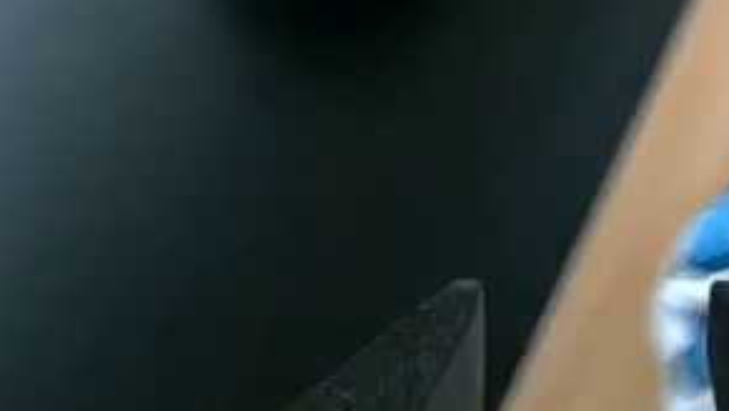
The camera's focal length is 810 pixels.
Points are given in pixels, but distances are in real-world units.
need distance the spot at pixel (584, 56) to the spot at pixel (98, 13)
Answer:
18.2 cm
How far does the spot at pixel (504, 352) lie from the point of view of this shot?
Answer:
26.0 cm
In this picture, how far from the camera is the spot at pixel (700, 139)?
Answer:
21.4 cm
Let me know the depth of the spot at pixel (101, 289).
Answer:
30.5 cm
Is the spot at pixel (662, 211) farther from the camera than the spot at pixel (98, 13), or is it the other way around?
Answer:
The spot at pixel (98, 13)
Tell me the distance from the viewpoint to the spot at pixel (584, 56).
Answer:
26.7 cm
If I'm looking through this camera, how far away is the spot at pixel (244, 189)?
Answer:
29.5 cm
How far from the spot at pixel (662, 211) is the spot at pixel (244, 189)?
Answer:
14.7 cm
